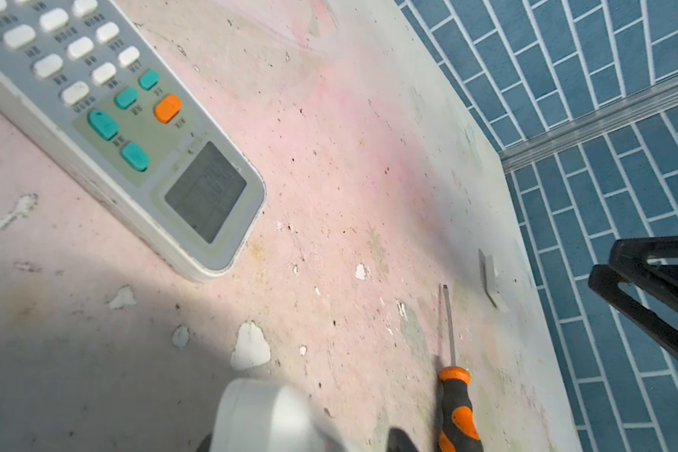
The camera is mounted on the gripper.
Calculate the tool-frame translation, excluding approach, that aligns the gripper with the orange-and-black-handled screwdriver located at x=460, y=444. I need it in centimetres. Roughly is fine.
right 10 cm, then down 12 cm
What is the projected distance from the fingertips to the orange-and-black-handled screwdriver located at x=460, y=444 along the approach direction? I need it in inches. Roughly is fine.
3 in
